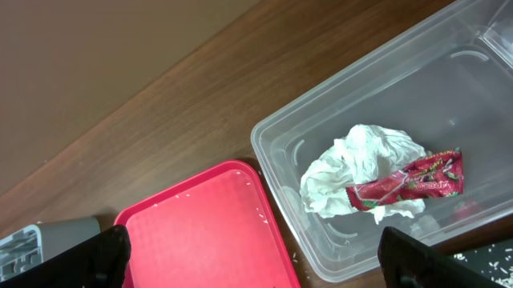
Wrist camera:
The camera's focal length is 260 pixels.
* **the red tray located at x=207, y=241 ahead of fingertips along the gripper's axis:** 238 millimetres
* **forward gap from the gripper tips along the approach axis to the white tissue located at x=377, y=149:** 216 millimetres
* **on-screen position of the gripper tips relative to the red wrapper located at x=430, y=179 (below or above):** Below
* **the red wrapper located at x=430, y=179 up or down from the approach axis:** Down
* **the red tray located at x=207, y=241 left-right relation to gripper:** Left
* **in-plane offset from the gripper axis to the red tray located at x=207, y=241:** 76 millimetres left, 242 millimetres down
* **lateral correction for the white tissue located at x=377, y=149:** Right
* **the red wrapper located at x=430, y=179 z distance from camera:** 292 millimetres
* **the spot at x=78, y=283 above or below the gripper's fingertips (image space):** Below
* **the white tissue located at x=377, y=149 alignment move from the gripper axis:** 150 millimetres right, 68 millimetres down
